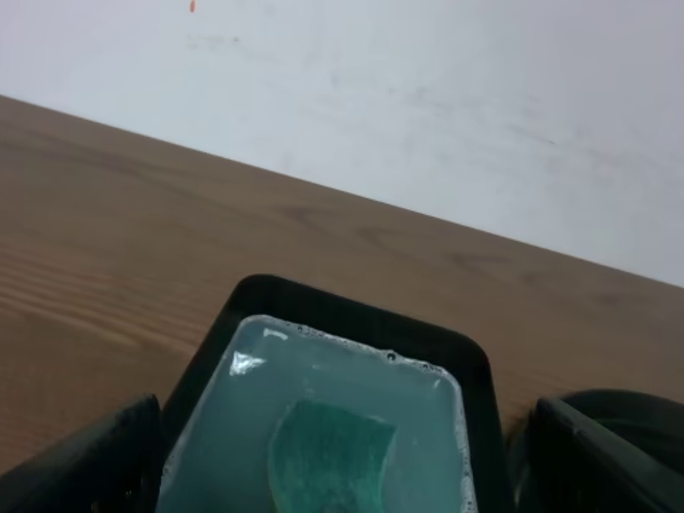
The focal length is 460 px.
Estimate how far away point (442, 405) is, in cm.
33.4
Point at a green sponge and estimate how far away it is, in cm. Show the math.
Location: (329, 442)
Opposite edges: (268, 452), (383, 469)
Size in pixels = √((383 - 268)² + (469 - 452)²) = 116 px
Physical size ≈ 6.2 cm
Distance from the camera = focal length · physical size / size in pixels = 460 · 6.2 / 116 = 24.6 cm
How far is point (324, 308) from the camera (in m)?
0.35
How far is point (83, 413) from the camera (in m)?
0.26
